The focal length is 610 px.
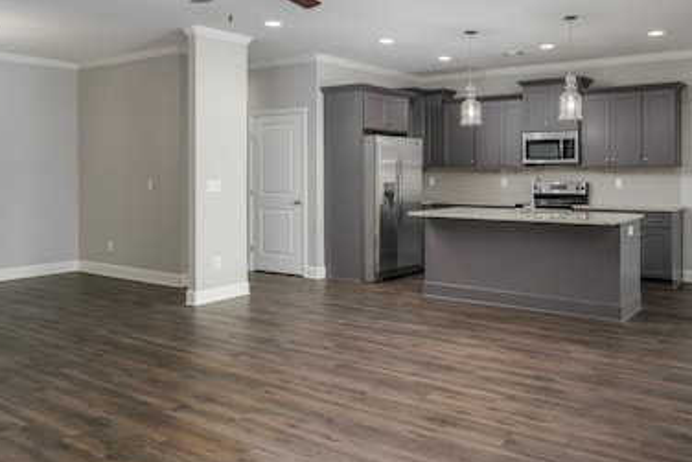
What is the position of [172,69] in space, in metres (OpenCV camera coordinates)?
(-1.98, -1.90, 7.41)

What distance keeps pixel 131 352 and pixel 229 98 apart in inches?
113

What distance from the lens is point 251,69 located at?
8266 millimetres

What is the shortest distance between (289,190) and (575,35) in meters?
3.94

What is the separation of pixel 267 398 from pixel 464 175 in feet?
18.5

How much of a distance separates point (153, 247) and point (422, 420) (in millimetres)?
5280

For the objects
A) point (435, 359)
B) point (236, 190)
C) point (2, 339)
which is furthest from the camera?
point (236, 190)

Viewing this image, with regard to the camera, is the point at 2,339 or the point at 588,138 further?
the point at 588,138

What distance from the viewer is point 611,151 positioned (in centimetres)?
695

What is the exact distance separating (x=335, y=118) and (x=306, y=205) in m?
1.14

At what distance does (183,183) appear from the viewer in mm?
7389

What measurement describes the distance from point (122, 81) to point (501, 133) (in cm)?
485

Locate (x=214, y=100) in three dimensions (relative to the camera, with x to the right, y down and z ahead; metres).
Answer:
(-1.31, -1.35, 6.47)

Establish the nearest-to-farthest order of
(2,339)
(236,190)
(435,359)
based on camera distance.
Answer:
(435,359), (2,339), (236,190)

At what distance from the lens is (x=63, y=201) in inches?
342

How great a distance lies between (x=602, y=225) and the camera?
504 centimetres

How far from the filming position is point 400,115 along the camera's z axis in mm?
7901

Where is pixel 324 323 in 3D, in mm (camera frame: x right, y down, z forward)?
(-159, 792, 5517)

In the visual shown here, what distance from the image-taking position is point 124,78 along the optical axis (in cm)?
797

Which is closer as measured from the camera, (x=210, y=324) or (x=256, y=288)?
(x=210, y=324)

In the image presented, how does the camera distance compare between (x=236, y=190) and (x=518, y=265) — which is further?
(x=236, y=190)

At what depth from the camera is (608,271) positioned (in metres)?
5.12

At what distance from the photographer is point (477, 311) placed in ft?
18.7
